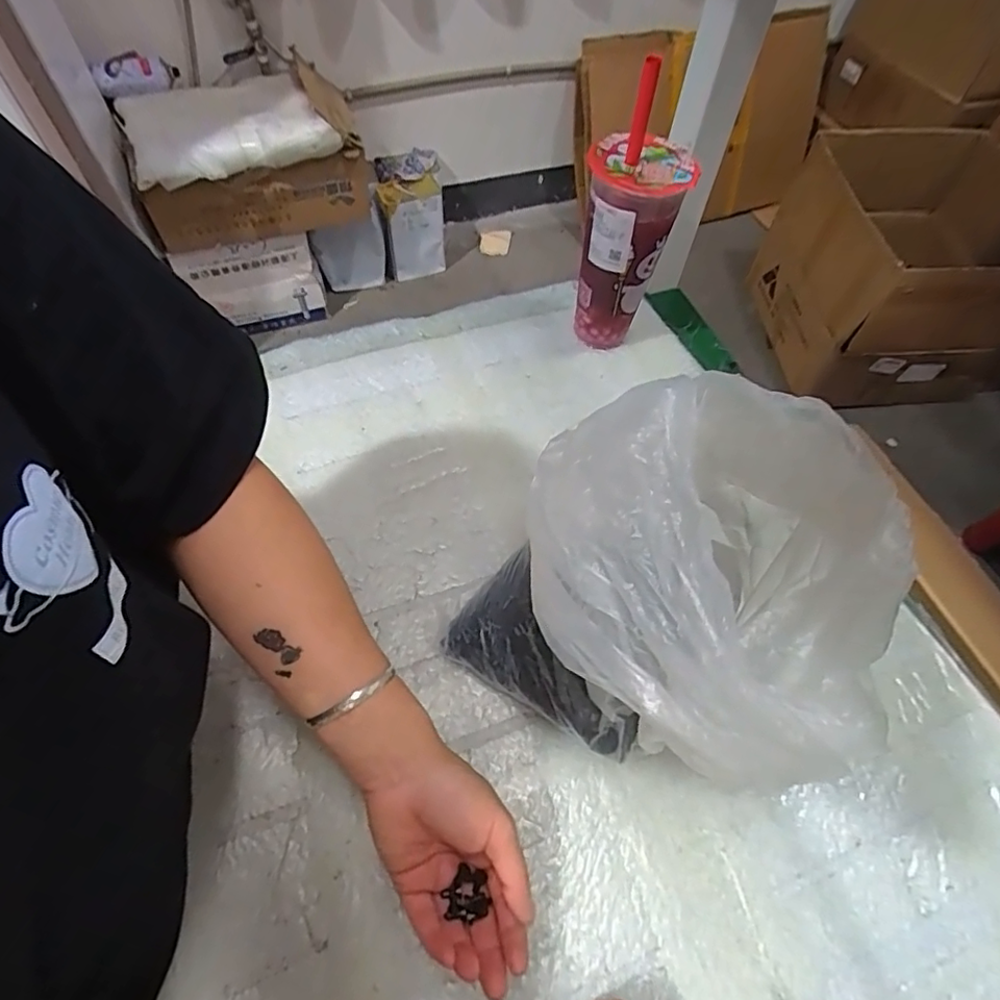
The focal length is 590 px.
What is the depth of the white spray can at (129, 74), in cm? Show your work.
Edges: (94, 81), (177, 68)
Real span ~ 18.6 cm
Apparent span = sqrt((177 - 94)**2 + (81 - 68)**2) = 84 px
Distance from the camera = focal length * real span / apparent span = 590 * 18.6 / 84 = 130.6 cm
